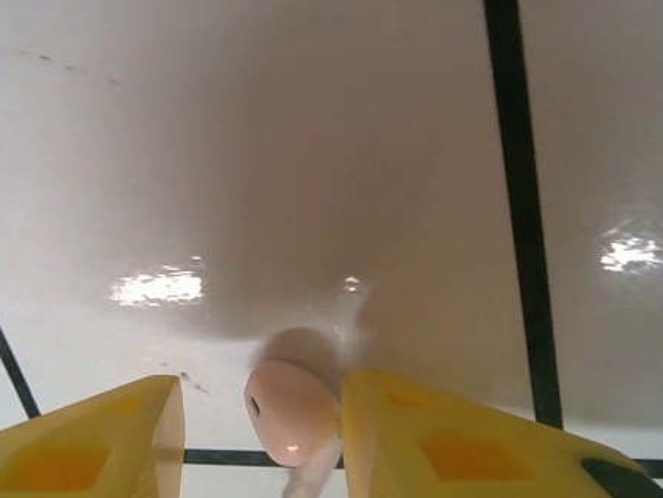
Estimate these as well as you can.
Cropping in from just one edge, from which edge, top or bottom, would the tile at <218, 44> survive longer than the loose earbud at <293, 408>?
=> bottom
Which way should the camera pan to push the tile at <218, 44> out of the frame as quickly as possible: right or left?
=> right
